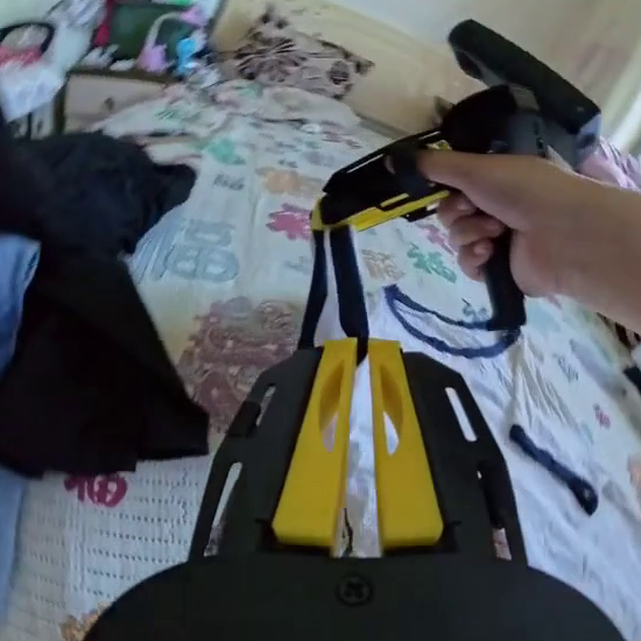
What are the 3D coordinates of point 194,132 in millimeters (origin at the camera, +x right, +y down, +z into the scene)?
(-374, -533, 823)

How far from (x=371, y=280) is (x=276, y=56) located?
156.2cm

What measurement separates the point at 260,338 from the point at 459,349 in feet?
0.949

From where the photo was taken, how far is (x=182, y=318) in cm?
35.0

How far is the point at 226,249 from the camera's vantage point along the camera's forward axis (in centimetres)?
46.4

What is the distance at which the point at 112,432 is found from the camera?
21.4cm

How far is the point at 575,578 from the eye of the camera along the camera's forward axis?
21.6cm

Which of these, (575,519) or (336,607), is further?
(575,519)

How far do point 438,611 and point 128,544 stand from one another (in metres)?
0.246

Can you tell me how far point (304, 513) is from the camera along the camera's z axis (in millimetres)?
64

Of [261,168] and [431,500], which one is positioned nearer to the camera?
[431,500]

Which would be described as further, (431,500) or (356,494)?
(356,494)

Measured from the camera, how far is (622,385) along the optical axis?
588 millimetres

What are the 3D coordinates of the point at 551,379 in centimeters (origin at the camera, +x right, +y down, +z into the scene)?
(41.2, 10.5, 48.5)

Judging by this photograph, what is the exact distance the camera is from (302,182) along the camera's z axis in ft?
2.500

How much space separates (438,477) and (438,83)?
2406mm

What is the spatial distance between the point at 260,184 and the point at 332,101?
3.628 ft

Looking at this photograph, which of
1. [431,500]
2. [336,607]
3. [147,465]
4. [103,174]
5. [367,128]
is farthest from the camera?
[367,128]

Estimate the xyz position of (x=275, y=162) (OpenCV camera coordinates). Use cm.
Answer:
(-12.8, -42.0, 82.1)

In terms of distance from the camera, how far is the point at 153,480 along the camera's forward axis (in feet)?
0.739

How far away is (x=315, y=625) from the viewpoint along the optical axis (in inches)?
1.53

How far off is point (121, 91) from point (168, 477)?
1.800m

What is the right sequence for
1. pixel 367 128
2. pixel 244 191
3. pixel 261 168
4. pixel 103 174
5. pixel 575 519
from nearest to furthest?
pixel 575 519 → pixel 103 174 → pixel 244 191 → pixel 261 168 → pixel 367 128
